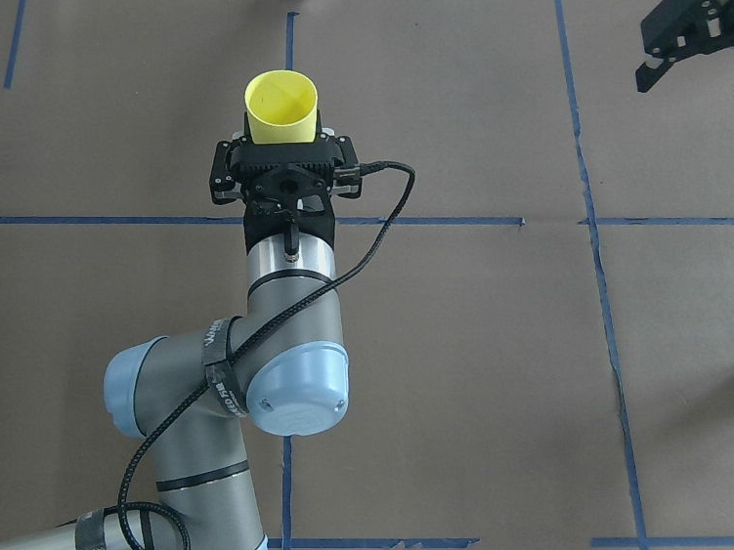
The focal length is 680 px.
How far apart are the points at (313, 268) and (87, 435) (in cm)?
40.8
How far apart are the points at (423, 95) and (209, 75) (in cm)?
30.6
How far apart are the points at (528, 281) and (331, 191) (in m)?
0.357
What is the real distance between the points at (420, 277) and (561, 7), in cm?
50.1
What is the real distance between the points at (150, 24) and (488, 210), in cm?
56.5
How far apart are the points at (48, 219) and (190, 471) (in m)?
0.509
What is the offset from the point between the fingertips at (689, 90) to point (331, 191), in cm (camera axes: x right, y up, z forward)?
-29.5, -7.4, 6.4
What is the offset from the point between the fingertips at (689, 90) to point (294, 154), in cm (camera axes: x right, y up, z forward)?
-32.7, -6.3, -4.3
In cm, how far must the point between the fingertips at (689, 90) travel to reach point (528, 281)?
33.6
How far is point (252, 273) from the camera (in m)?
0.561
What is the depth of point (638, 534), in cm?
76.3
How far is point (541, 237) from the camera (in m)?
0.892
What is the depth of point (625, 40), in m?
1.011
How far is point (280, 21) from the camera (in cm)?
101.6
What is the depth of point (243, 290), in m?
0.861
